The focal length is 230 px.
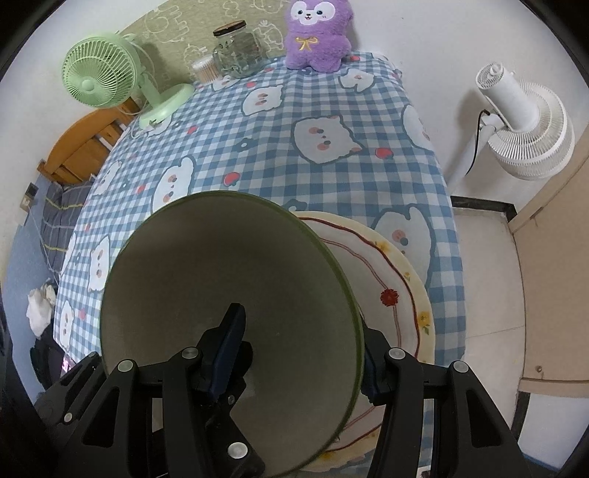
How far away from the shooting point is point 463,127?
0.486 meters

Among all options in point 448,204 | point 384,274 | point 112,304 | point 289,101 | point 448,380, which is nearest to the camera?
point 448,380

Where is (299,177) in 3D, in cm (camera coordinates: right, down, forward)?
(0.7, -8.6, 24.9)

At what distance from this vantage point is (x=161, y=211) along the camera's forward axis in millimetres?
94

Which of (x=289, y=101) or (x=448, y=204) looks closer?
(x=448, y=204)

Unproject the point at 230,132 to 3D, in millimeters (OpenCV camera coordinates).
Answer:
(-98, -189, 312)

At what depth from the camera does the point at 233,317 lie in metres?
0.101

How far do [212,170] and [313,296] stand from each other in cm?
26.4

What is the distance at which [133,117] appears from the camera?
500 millimetres

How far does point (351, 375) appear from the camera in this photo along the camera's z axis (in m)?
0.068

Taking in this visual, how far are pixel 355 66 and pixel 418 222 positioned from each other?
14.39 inches

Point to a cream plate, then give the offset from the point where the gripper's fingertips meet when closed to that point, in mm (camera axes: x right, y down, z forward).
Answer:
[401,279], offset (72, -18, 12)

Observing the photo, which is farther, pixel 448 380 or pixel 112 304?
pixel 112 304

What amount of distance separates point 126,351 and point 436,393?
0.151m

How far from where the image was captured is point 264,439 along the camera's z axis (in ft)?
0.268

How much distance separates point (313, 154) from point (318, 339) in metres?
0.230

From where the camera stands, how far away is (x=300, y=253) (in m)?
0.086

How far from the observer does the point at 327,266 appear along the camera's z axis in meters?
0.075
